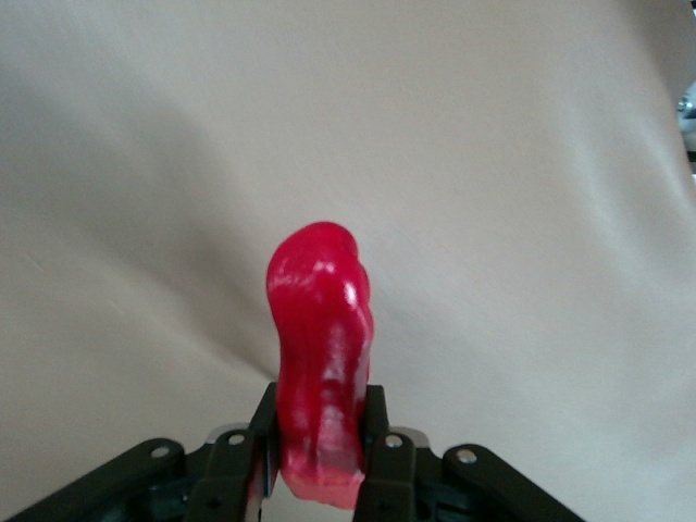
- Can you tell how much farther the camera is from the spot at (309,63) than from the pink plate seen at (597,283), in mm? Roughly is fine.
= not in view
- Can the camera see the pepper right now? Write 1 for yes and 0 for no.
= 1
- Tell which is farther away: the spot at (635,345) or the spot at (170,479).
= spot at (635,345)
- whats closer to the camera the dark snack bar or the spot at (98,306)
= not visible
- Okay, the spot at (268,493) versus the spot at (604,480): which one's closer to the camera?
= spot at (268,493)
